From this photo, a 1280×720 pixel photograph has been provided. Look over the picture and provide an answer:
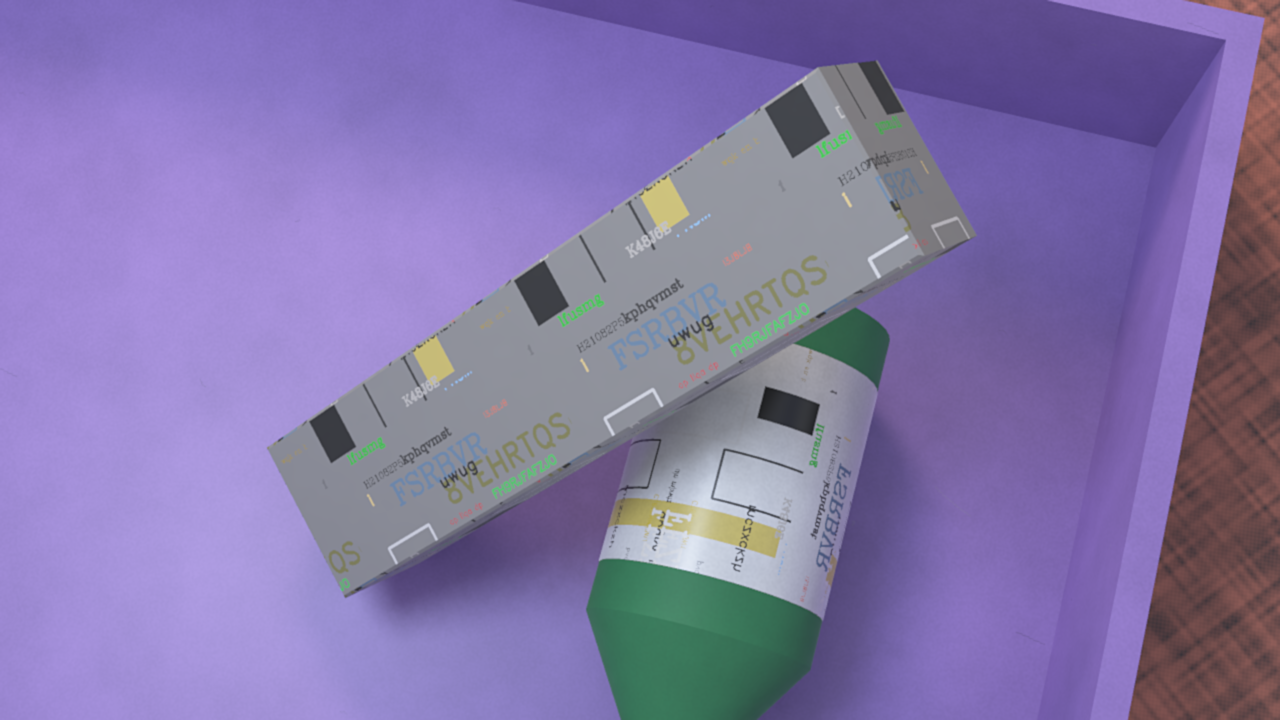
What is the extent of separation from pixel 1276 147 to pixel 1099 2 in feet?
0.33

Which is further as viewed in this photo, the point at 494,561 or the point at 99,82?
the point at 99,82

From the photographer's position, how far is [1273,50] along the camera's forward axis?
0.52 m

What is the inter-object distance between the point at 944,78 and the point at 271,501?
22.7cm

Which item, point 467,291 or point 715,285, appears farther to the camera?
point 467,291

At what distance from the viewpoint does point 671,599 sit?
1.380 feet

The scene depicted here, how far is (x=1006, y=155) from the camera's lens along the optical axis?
50.9cm

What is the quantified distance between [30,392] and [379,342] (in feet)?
0.33

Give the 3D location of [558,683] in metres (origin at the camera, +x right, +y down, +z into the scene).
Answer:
(-0.022, 0.088, 0.474)

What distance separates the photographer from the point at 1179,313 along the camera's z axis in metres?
0.42

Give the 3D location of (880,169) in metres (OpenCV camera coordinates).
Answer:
(0.050, -0.040, 0.361)

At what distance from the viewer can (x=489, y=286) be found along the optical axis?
505 mm

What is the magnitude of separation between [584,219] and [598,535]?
0.306 feet

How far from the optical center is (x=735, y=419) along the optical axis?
0.43m

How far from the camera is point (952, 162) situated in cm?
50.9

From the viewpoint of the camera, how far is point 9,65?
529 millimetres

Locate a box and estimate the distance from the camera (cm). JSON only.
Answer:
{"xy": [626, 323], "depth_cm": 39.6}

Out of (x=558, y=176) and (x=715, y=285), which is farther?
(x=558, y=176)
